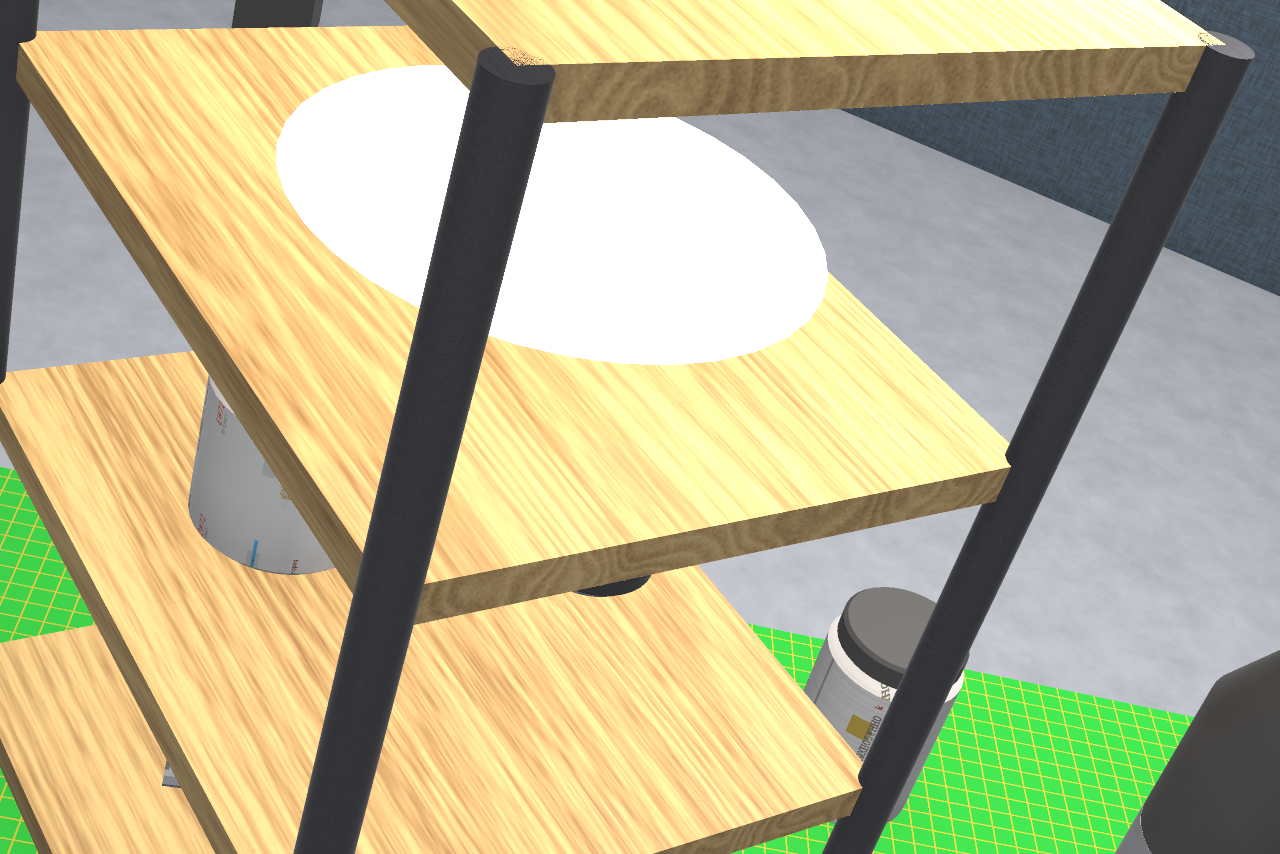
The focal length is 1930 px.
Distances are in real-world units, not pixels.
How far apart, point to point, are the point at (185, 357) and the point at (9, 82)? 0.19 m.
Distance of the plate at pixel (589, 232) from the lens? 0.78 m.
How long would a straight line from the point at (1223, 665) to the plate at pixel (589, 232) be? 1.85 m.
For this image, determine the depth of the point at (185, 357). 0.95 m.
Work out which of the point at (1223, 665) and the point at (1224, 370) is closer to the camera. The point at (1223, 665).
Tell me: the point at (957, 314) or the point at (9, 82), which is nearer the camera? The point at (9, 82).
